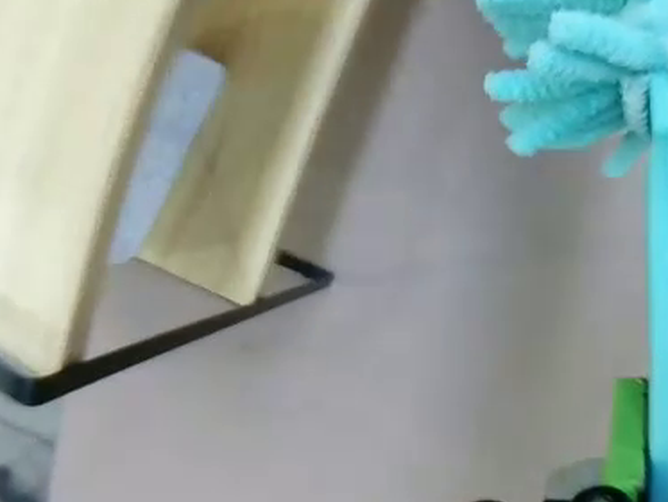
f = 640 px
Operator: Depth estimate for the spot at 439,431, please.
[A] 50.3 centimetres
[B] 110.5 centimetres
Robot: [A] 50.3 centimetres
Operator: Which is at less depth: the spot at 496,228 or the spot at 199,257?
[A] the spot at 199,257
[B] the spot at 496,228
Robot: [A] the spot at 199,257
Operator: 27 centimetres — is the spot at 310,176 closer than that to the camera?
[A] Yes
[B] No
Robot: [B] No
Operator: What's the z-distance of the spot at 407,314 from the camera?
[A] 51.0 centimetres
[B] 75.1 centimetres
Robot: [A] 51.0 centimetres
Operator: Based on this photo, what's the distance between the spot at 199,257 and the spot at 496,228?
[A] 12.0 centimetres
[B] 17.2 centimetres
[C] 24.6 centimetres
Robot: [C] 24.6 centimetres
